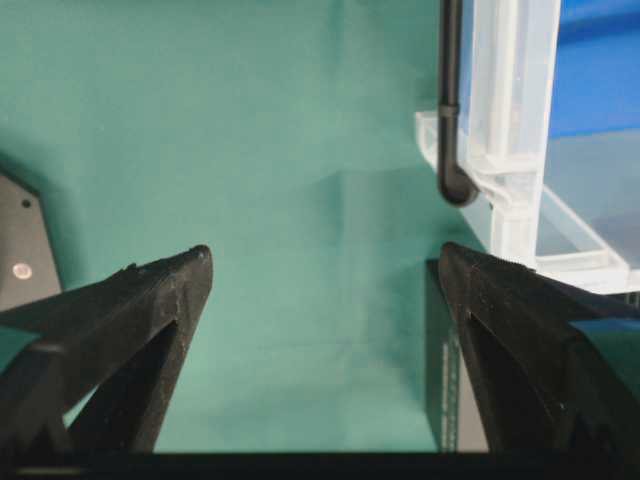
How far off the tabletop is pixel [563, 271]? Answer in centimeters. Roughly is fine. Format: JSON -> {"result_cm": 16}
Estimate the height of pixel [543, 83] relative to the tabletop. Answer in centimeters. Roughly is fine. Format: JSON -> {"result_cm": 16}
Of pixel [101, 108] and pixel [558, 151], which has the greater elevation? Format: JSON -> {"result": "pixel [558, 151]"}
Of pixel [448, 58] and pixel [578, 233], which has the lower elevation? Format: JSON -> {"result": "pixel [448, 58]"}
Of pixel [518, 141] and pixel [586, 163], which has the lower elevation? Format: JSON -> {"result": "pixel [586, 163]"}
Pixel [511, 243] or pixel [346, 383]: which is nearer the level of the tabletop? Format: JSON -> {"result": "pixel [346, 383]"}
